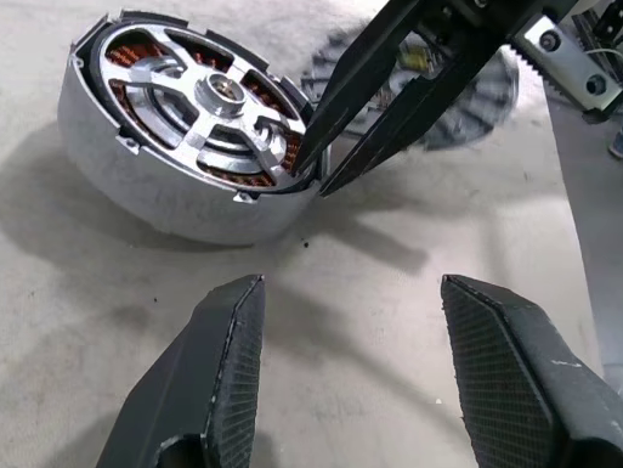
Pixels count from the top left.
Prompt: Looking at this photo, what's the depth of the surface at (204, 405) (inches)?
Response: Approximately 2.4 in

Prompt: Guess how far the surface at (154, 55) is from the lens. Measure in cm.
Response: Approximately 16.5 cm

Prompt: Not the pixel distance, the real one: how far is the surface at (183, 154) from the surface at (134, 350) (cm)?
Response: Approximately 5.7 cm

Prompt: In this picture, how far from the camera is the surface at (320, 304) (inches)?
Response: Approximately 6.1 in

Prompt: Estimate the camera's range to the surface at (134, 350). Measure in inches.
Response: Approximately 5.2 in

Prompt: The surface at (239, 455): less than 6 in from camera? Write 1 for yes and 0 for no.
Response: 1

